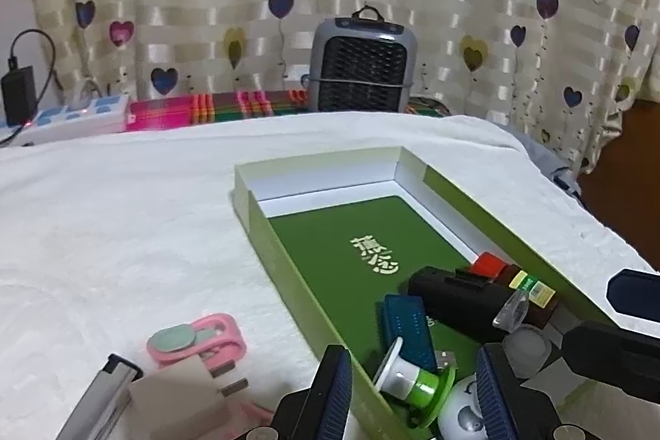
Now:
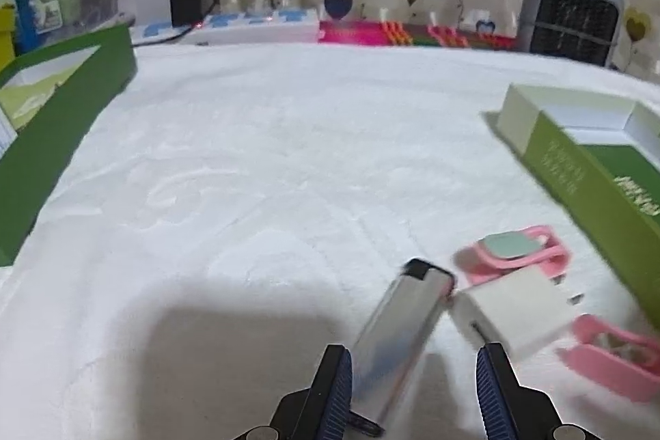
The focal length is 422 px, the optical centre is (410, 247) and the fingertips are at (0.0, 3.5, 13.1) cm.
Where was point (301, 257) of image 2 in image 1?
[45, 356]
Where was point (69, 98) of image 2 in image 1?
out of view
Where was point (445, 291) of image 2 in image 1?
[127, 383]
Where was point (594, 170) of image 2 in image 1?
[279, 250]
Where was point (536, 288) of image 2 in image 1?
[191, 380]
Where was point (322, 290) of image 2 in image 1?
[53, 385]
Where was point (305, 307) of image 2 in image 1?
[42, 400]
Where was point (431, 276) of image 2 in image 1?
[117, 370]
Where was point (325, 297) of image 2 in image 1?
[55, 391]
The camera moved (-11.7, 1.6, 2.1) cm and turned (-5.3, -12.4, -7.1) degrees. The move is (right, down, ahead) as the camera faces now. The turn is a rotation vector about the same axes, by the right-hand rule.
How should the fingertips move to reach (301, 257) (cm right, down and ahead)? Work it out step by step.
In image 1: (45, 356)
Lens distortion: too large to triangulate
Estimated depth ≈ 18.0 cm
Right of the camera ≈ -4.8 cm
Down from the camera ≈ 0.4 cm
From the fingertips = (right, down, depth) - fingertips = (-4.8, 0.4, 18.0) - (0.0, 3.5, 13.1) = (-4.8, -3.1, 4.9) cm
If I closed now, would that point be between the fingertips? no
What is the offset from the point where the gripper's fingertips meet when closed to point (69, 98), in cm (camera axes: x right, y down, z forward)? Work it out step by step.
In image 1: out of view, so can't triangulate
Estimated depth ≈ 19.0 cm
Right of the camera ≈ -21.7 cm
Down from the camera ≈ -9.5 cm
From the fingertips = (right, down, depth) - fingertips = (-21.7, -9.5, 19.0) - (0.0, 3.5, 13.1) = (-21.7, -13.0, 5.9) cm
If I closed now, would that point be between the fingertips? no
